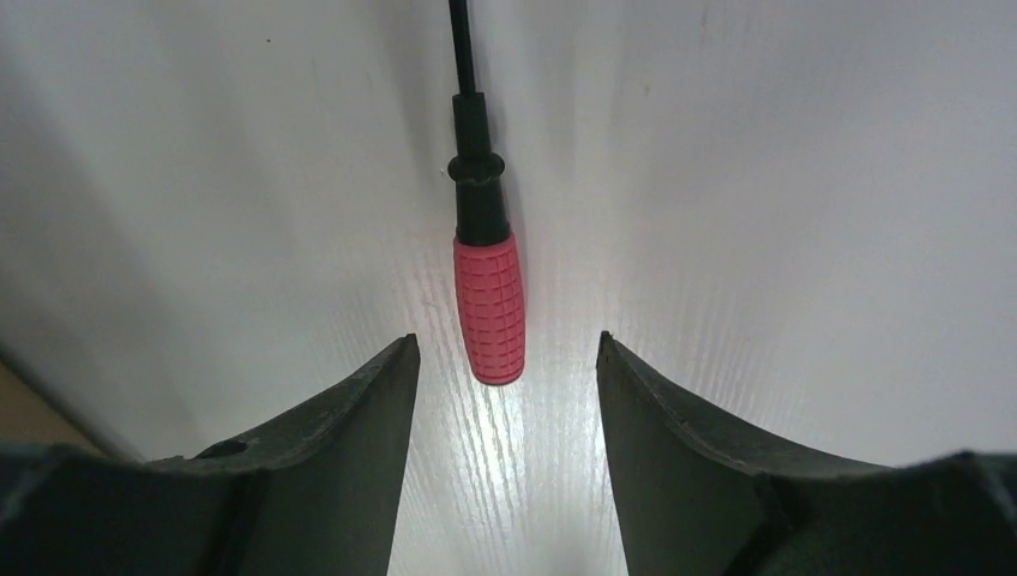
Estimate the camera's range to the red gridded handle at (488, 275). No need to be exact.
The depth is 16cm.
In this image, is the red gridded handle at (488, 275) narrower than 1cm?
No.
